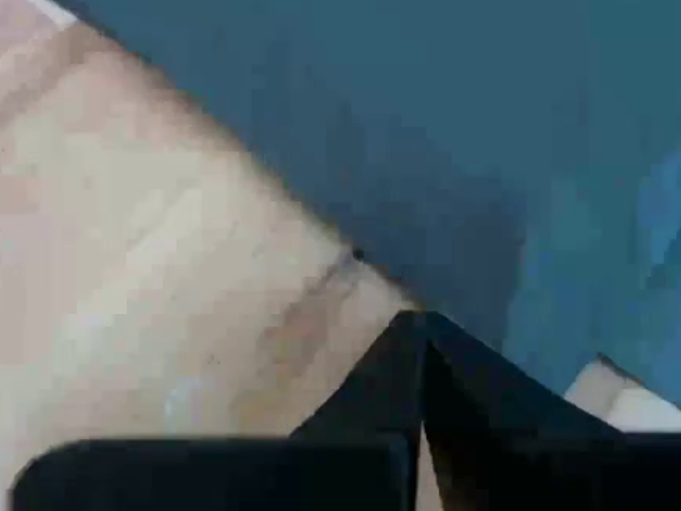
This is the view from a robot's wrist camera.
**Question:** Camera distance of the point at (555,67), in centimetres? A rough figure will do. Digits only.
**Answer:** 14

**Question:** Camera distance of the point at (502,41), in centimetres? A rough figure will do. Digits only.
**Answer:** 14

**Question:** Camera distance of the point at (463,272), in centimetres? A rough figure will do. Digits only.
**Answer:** 13

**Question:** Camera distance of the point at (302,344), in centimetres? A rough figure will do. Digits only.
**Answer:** 11

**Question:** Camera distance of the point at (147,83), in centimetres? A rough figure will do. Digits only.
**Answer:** 12

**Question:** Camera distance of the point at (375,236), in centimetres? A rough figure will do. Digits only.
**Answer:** 12

